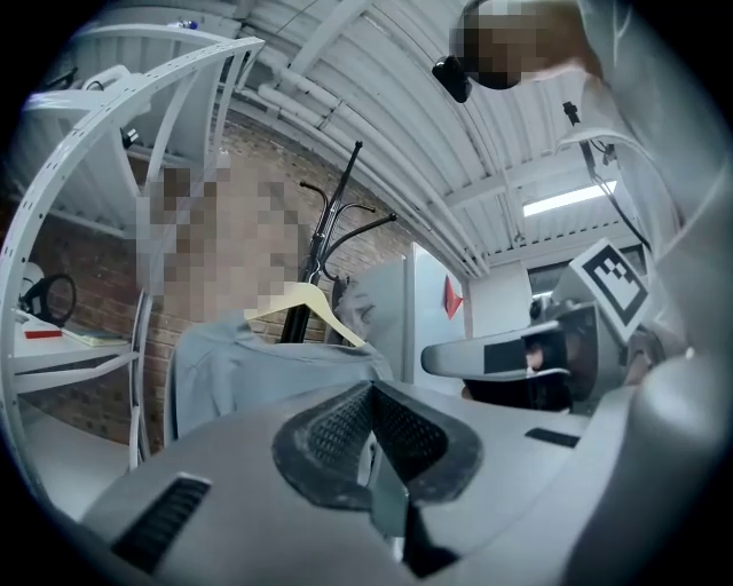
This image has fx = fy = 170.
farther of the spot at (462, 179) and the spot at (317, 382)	spot at (462, 179)
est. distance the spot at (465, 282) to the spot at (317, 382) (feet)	11
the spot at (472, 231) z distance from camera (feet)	8
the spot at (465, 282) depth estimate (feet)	10
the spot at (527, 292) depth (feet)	8
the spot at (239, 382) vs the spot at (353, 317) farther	spot at (353, 317)
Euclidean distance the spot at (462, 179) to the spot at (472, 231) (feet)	3
